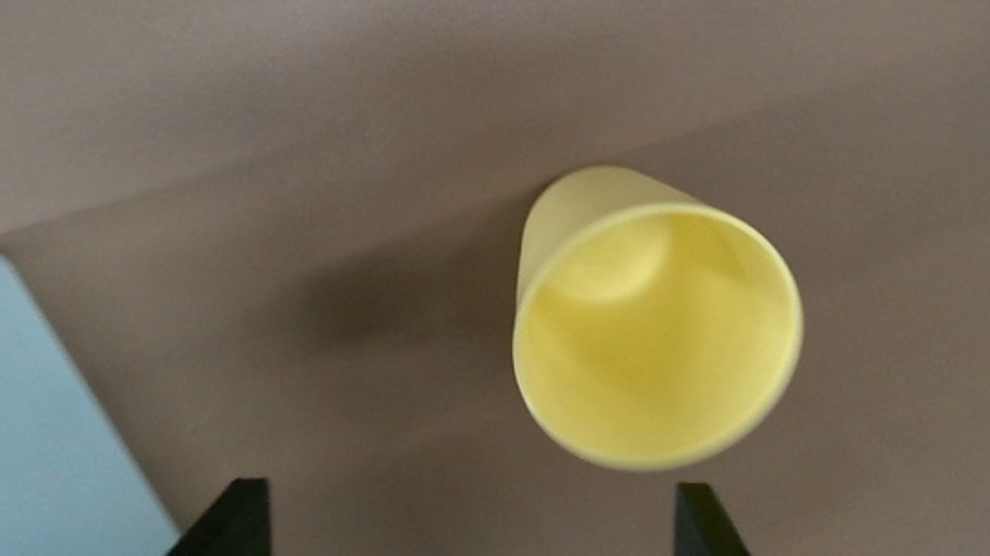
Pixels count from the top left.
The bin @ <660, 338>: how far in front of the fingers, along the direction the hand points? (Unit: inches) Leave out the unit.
3
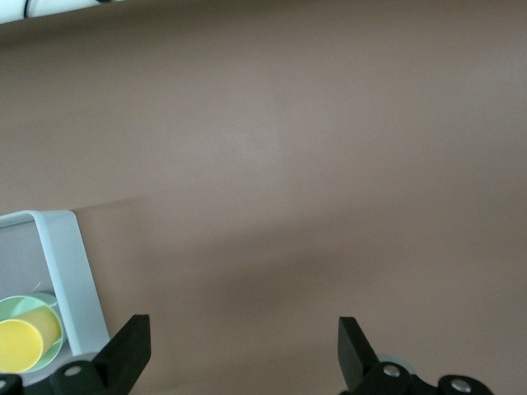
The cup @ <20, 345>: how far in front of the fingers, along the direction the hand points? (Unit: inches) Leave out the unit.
9
